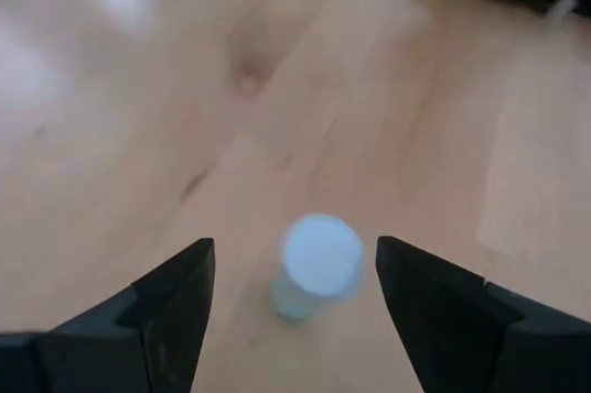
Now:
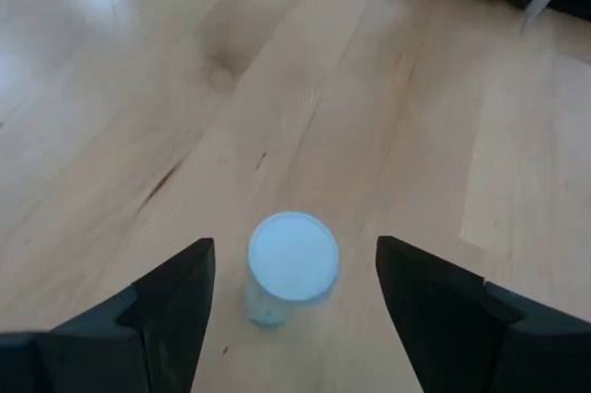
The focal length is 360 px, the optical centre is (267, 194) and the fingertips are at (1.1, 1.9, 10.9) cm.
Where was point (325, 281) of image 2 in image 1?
[349, 278]
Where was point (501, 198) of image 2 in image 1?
[517, 201]
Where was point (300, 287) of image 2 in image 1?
[326, 283]
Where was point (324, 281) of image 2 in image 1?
[348, 278]
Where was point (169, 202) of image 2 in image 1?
[200, 203]
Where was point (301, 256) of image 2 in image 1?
[329, 255]
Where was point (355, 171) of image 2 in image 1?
[376, 174]
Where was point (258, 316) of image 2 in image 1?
[285, 310]
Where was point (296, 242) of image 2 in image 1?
[324, 243]
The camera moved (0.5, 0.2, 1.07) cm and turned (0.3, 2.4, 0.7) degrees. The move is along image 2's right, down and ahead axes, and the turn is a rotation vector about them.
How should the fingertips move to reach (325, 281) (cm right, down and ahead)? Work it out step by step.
In image 1: (349, 278)
Lens distortion: small
Without the rotation = (349, 278) rotated by (-0.3, -2.4, -0.7) degrees = (334, 278)
Disparity in x = 334 - 325 = 9 px, too small to triangulate
Depth ≈ 9.9 cm
Right of the camera = (x - centre x) × depth / focal length = (325 - 267) × 9.9 / 360 = 1.6 cm
Down from the camera = (y - centre y) × depth / focal length = (281 - 194) × 9.9 / 360 = 2.4 cm
Offset = (right, down, depth) - fingertips = (1.6, 2.4, 9.9) - (1.1, 1.9, 10.9) = (0.5, 0.5, -1.0) cm
Would closing now pinch that exact spot? yes
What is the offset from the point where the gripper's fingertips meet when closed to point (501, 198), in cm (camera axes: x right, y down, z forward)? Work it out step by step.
In image 1: (517, 201)
Lens distortion: small
Without the rotation = (517, 201) rotated by (-0.3, -2.4, -0.7) degrees = (495, 200)
Disparity in x = 495 - 501 = -6 px, too small to triangulate
Depth ≈ 19.6 cm
Right of the camera ≈ 12.9 cm
Down from the camera ≈ 0.2 cm
Offset = (right, down, depth) - fingertips = (12.9, 0.2, 19.6) - (1.1, 1.9, 10.9) = (11.8, -1.7, 8.7) cm
Would closing now pinch that exact spot? no
